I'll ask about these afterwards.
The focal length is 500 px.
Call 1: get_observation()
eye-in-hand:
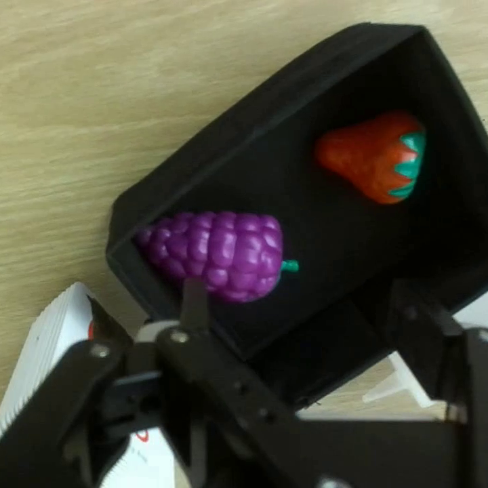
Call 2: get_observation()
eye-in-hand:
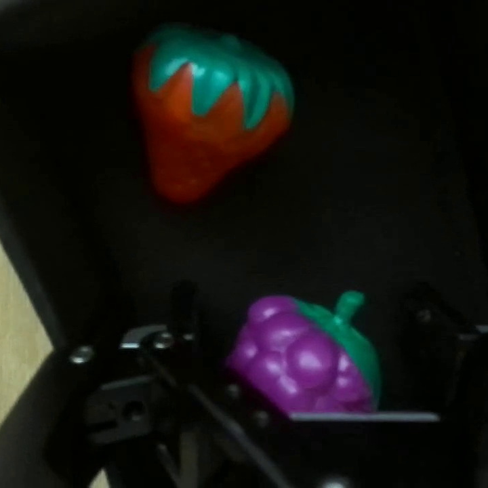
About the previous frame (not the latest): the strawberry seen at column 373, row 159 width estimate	42 mm
